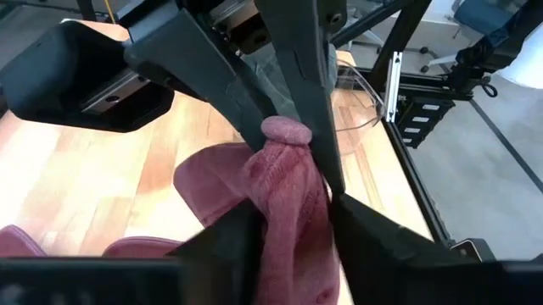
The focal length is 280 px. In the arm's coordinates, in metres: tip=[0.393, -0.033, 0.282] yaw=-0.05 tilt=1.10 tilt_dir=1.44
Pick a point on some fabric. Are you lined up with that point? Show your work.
Fabric: at (226, 174)
Going straight down, the gripper lands at: (299, 203)
Error right in the image ≈ -0.030 m
Error up in the image ≈ 0.012 m
Image right, in the arm's axes = (cos(yaw), sin(yaw)) = (cos(-0.05), sin(-0.05)) = (0.999, -0.050)
Image up, in the arm's axes = (-sin(yaw), cos(yaw)) = (0.050, 0.999)
Move = error right × image right + error up × image up = -0.030 × (0.999, -0.050) + 0.012 × (0.050, 0.999) = (-0.029, 0.013) m
Goal = tip + move = (0.393, -0.033) + (-0.029, 0.013) = (0.364, -0.020) m
Distance to move = √((-0.029)² + 0.013²) = 0.032 m
Lined up (within 0.02 m)? 0.032 ≥ 0.02, so no
